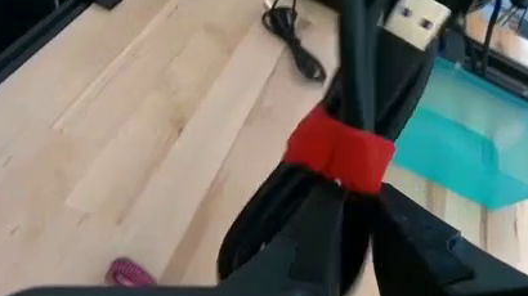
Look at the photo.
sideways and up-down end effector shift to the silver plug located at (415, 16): 1.3cm right, then 4.5cm up.
